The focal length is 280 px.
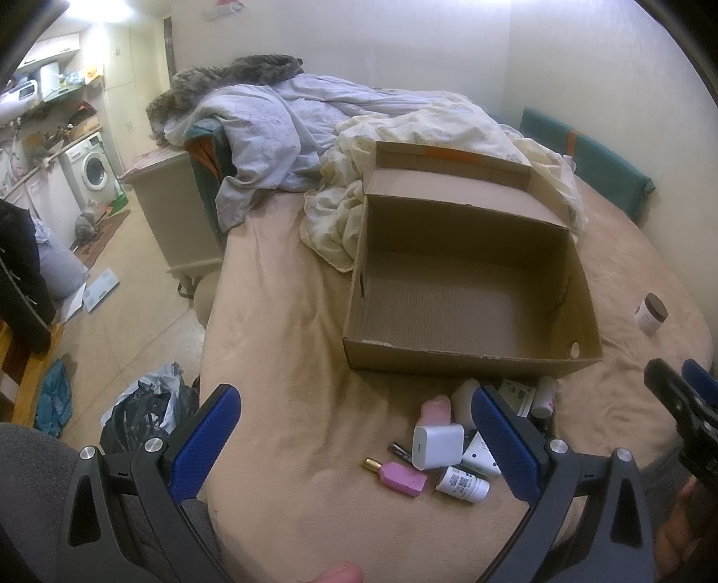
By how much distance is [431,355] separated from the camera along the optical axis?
9.11 inches

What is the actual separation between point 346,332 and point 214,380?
0.189 metres

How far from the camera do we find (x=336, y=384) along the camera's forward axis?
0.968 ft

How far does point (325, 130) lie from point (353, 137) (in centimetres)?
25.1

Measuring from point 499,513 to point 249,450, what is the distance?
10.42 inches

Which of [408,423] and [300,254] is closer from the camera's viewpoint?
[408,423]

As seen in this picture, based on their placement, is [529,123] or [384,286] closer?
[384,286]

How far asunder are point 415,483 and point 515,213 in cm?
32.8

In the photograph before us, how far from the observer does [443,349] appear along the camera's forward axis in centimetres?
32.4

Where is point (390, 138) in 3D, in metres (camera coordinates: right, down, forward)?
(0.066, -0.318, 0.458)

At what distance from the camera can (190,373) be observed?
79.0 centimetres

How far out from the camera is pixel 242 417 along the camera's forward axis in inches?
10.43

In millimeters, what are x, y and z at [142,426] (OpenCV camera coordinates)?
(-543, 311, 498)

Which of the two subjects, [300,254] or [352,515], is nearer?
[352,515]

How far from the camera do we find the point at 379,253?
1.306 feet

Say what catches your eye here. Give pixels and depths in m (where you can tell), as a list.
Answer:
- brown-lidded jar (650, 312)
- white charger cube (437, 446): 0.219 m
- empty open cardboard box (466, 358): 0.227 m
- small white bottle (461, 483): 0.201 m
- cabinet (174, 215): 0.737 m
- dark plastic bag (143, 408): 0.543 m

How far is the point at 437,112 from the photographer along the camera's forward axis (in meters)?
0.462

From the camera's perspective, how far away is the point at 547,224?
288 millimetres
